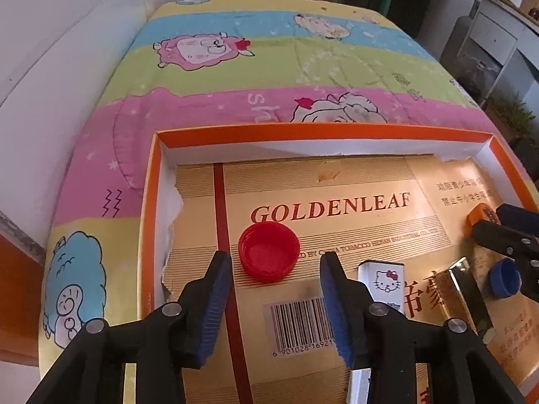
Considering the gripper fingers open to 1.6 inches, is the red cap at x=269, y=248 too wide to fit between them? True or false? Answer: False
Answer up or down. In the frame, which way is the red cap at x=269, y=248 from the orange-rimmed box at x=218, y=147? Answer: down
